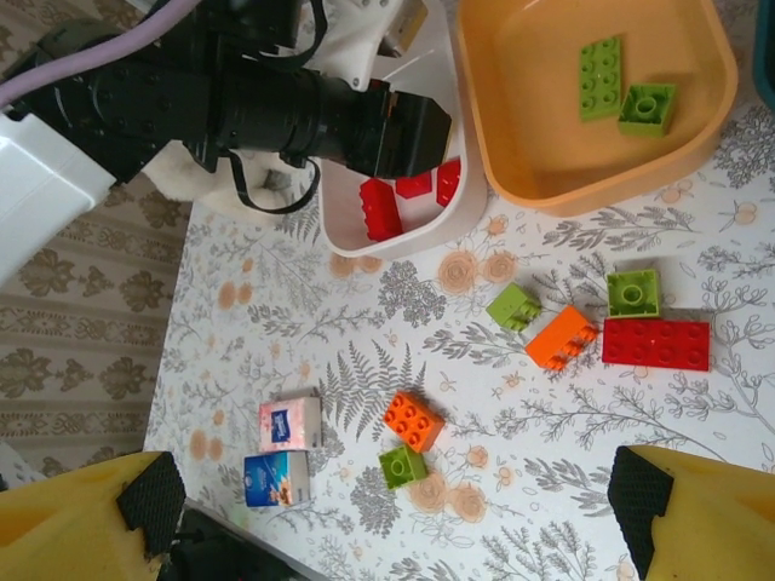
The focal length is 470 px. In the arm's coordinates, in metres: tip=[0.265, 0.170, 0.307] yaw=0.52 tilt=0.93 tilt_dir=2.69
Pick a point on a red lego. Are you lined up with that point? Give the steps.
Red lego: at (655, 343)
Spot straight below the gripper: (656, 435)
Gap right in the image ≈ 0.012 m
Gap up in the image ≈ 0.060 m
Image right, in the arm's axes = (cos(yaw), sin(yaw)) = (cos(0.52), sin(0.52)) = (0.868, 0.497)
Image up, in the arm's axes = (-sin(yaw), cos(yaw)) = (-0.497, 0.868)
Move = gap right × image right + gap up × image up = 0.012 × (0.868, 0.497) + 0.060 × (-0.497, 0.868) = (-0.019, 0.058) m
Target = tip + move = (0.265, 0.170) + (-0.019, 0.058) = (0.246, 0.228) m
Length of the move = √((-0.019)² + 0.058²) = 0.061 m
Lined up (within 0.02 m)? 0.061 ≥ 0.02, so no
